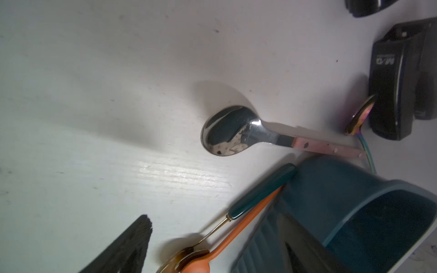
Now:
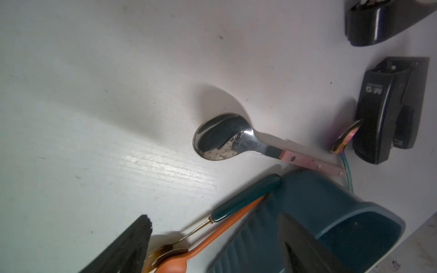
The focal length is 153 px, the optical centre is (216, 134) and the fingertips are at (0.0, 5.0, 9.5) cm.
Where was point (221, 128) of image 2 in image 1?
[228, 121]
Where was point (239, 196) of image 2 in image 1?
[254, 190]
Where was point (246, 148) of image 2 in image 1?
[255, 139]
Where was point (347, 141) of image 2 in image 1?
[363, 120]
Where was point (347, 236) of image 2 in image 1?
[375, 221]
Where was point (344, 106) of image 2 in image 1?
[355, 83]
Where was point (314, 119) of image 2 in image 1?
[323, 101]
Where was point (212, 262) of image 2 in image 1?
[235, 262]
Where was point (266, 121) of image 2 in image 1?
[273, 110]
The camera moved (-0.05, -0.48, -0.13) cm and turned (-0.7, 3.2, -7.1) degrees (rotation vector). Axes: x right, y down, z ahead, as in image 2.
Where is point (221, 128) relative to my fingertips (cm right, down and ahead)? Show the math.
In image 1: (228, 121)
Lens distortion: small
Without the rotation = (228, 121) rotated by (0.7, -3.2, 7.1) degrees = (221, 120)
Parallax in y = 120 - 128 = -8 px, too small to triangulate
Estimated depth: about 10.3 cm
Right of the camera = (x - centre x) * depth / focal length = (221 - 216) * 10.3 / 153 = 0.3 cm
Down from the camera = (y - centre y) * depth / focal length = (128 - 134) * 10.3 / 153 = -0.4 cm
From the fingertips = (right, down, depth) - fingertips = (0.3, -0.4, 10.3) - (0.0, 5.0, 9.5) = (0.3, -5.4, 0.8) cm
Between the fingers? no
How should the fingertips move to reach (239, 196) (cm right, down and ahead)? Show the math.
In image 1: (254, 190)
Lens distortion: small
Without the rotation = (254, 190) rotated by (0.7, -3.2, 7.1) degrees = (238, 191)
Parallax in y = 191 - 196 = -5 px, too small to triangulate
Estimated depth: about 16.7 cm
Right of the camera: about 2.4 cm
Down from the camera: about 6.3 cm
From the fingertips = (right, down, depth) - fingertips = (2.4, 6.3, 16.7) - (0.0, 5.0, 9.5) = (2.4, 1.3, 7.2) cm
Between the fingers? no
